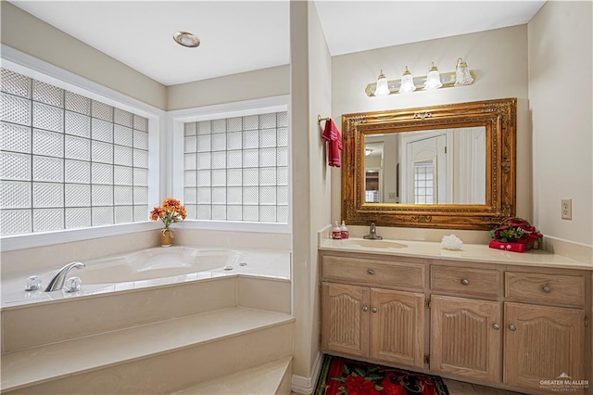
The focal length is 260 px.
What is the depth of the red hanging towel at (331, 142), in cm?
203.9
